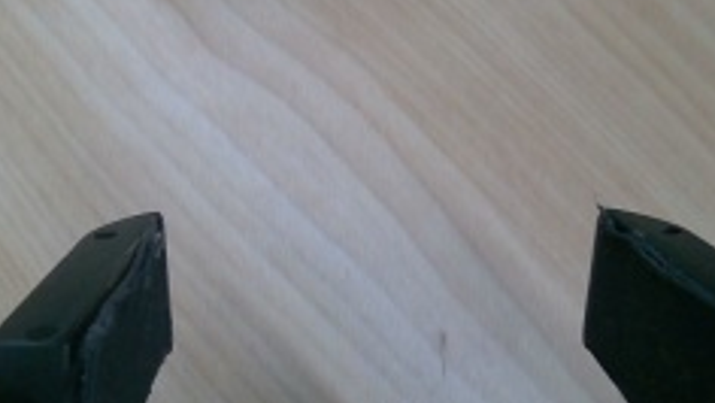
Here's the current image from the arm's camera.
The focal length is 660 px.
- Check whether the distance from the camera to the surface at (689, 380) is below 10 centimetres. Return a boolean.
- true
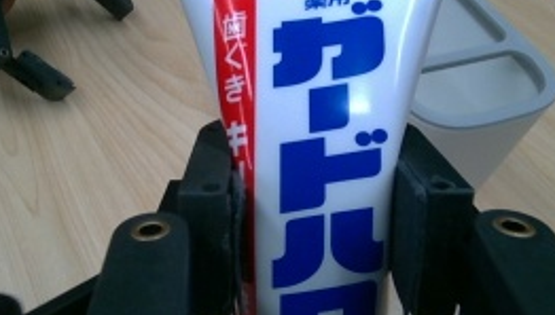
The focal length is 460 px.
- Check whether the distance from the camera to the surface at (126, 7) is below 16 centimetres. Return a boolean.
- false
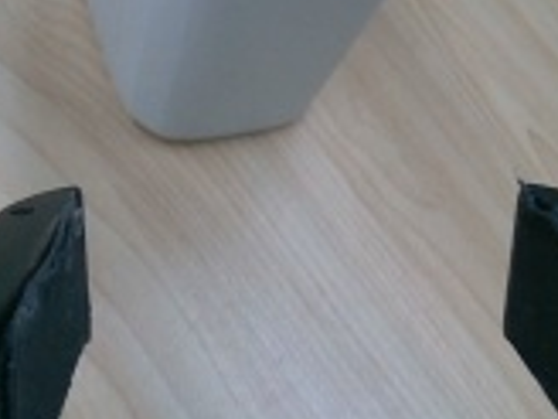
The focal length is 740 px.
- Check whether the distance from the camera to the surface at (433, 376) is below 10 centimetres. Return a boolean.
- false
